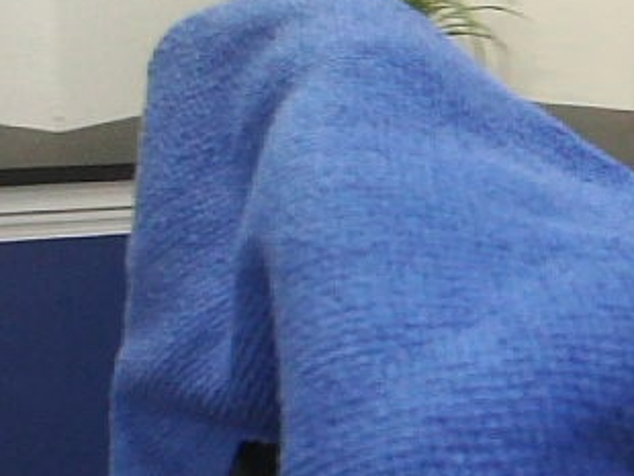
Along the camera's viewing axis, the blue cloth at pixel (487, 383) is 8.0cm out.
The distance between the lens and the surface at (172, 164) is 12.3cm.
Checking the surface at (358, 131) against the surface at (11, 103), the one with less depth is the surface at (358, 131).
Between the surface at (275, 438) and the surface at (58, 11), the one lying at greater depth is the surface at (58, 11).
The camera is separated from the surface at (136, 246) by 12.7cm.
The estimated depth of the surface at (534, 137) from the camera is 11.4cm.
